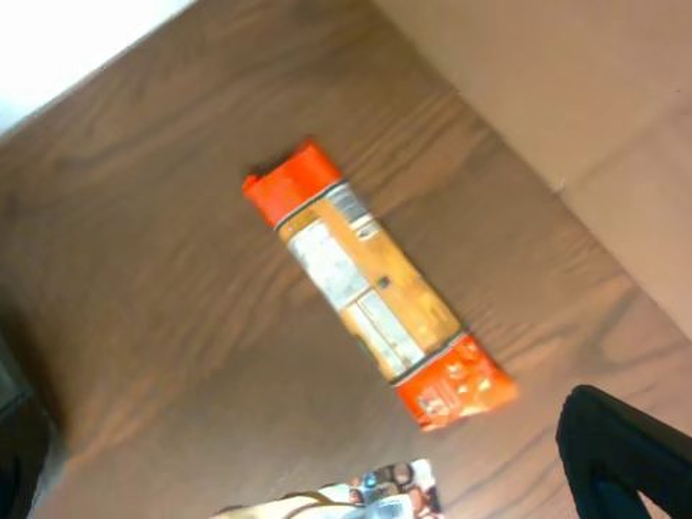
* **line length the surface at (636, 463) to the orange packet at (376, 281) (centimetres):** 35
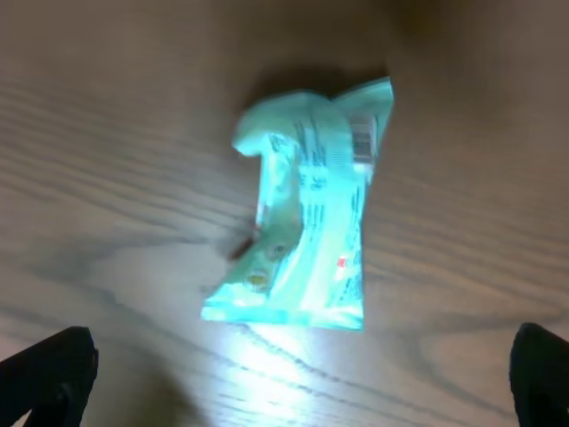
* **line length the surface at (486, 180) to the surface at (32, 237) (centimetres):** 25
